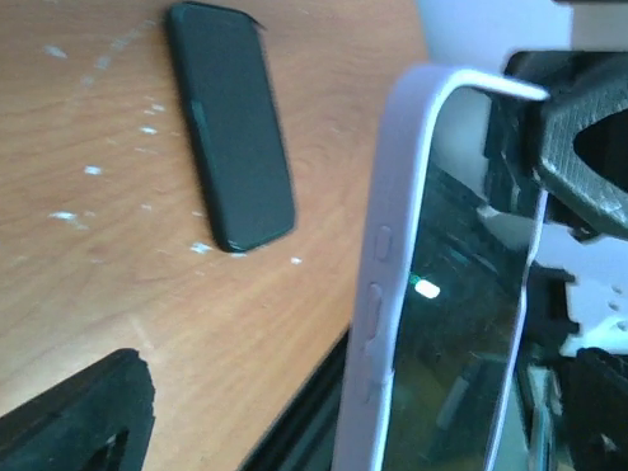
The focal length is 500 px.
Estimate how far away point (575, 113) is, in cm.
13.5
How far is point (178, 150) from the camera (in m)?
0.280
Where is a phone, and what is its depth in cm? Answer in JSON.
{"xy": [229, 106], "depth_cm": 30.4}
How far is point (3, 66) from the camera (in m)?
0.204
